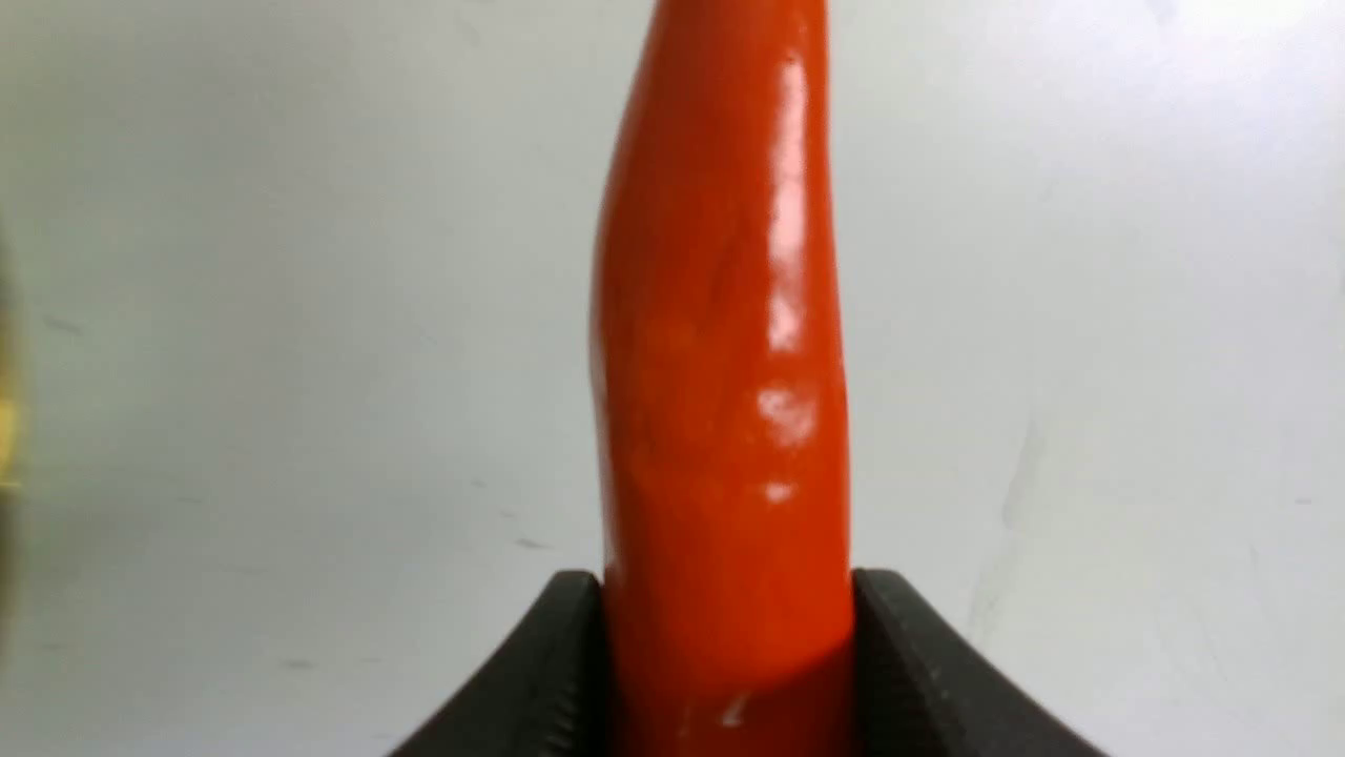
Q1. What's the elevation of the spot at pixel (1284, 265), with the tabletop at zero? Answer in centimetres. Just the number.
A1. 0.0

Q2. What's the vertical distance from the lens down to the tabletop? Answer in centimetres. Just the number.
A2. 14.2

